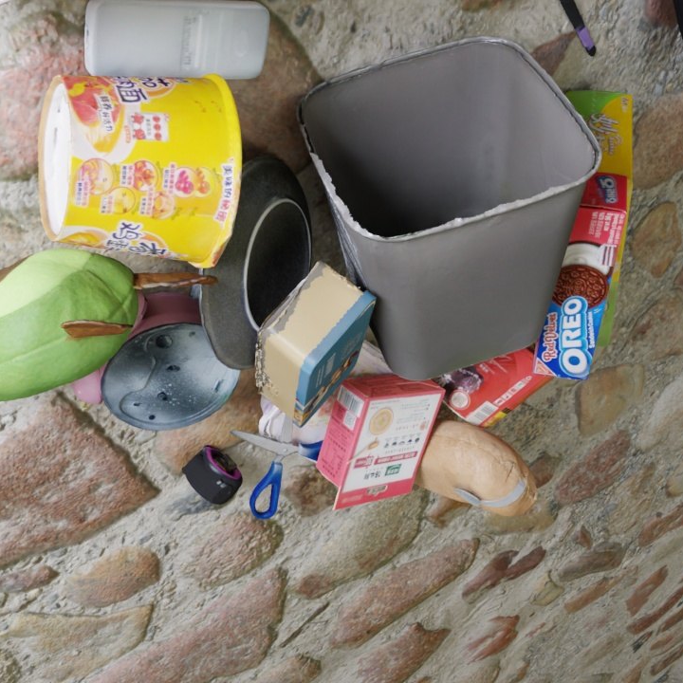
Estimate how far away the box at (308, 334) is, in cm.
72.4
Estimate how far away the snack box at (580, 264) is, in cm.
79.8
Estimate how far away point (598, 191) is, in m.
0.843
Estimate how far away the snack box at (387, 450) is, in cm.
88.4
